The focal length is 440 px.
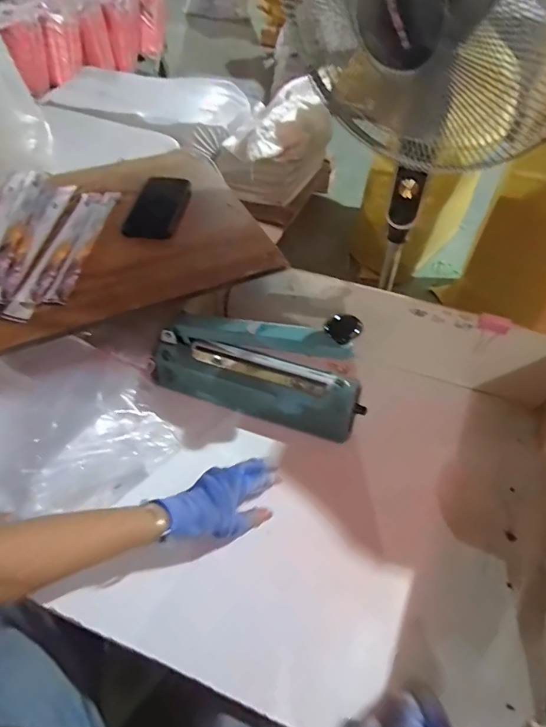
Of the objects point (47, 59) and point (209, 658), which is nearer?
point (209, 658)

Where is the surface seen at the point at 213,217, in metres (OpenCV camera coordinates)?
(-0.097, -0.240, 0.728)

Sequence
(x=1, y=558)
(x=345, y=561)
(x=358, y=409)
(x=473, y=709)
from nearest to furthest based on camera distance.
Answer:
(x=1, y=558), (x=473, y=709), (x=345, y=561), (x=358, y=409)

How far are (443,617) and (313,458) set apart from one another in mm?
249

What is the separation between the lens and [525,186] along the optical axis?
1124 mm

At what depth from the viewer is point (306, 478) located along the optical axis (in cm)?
64.3

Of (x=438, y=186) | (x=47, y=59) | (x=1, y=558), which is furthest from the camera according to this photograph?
(x=47, y=59)

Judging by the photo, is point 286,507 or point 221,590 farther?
point 286,507

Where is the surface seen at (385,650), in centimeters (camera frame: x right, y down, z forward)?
(12.4, 31.7, 49.1)

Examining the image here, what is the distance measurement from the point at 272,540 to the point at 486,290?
109.1 centimetres

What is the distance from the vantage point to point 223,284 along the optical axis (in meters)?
0.640

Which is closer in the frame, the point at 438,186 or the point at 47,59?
the point at 438,186

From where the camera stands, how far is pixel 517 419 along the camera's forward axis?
2.172 ft

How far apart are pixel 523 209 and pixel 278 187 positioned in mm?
795

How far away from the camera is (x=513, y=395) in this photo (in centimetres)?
68.8

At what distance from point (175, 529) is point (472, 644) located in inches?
14.13

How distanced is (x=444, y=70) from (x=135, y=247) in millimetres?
486

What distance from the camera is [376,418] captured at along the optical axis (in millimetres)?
671

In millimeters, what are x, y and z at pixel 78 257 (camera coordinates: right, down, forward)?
(-288, -158, 658)

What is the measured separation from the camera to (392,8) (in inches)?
18.20

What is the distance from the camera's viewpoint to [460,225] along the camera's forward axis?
5.727 feet

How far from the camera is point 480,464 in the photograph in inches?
24.70

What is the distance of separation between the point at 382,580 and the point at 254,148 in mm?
1326
